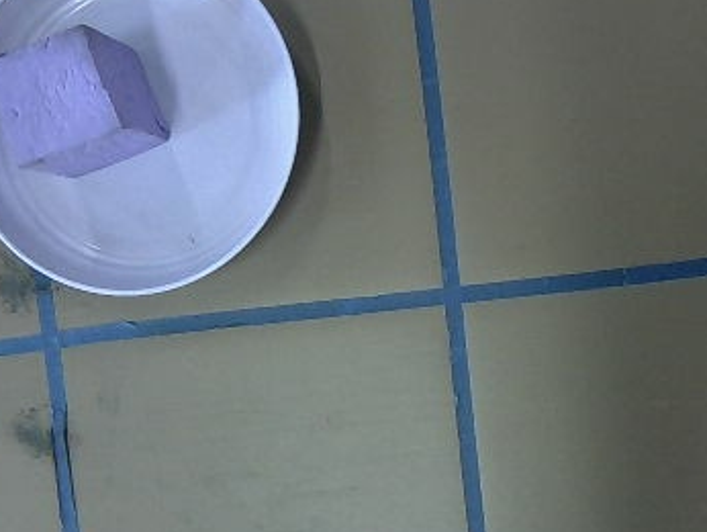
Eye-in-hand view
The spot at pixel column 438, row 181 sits fifty-four centimetres from the camera.
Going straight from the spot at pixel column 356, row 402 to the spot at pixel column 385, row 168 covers fourteen centimetres.
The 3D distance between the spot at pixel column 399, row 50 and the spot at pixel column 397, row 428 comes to twenty-two centimetres.
